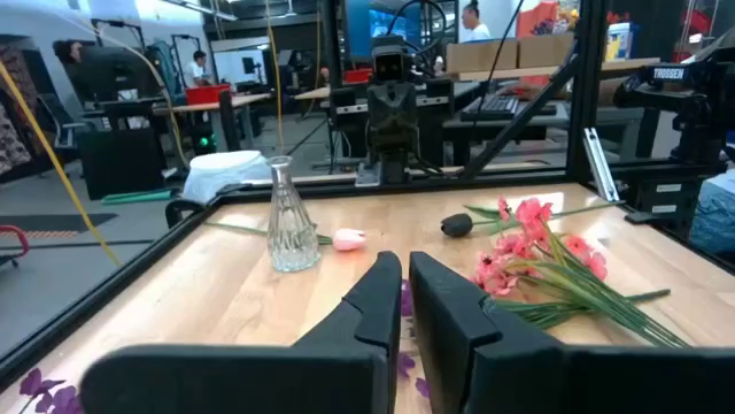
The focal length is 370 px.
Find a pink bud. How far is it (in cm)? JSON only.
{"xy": [349, 239], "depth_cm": 52.3}
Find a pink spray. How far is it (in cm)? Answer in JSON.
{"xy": [528, 248], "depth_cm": 42.5}
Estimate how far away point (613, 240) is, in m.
0.50
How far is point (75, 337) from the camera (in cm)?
39.1
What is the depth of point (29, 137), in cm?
506.3
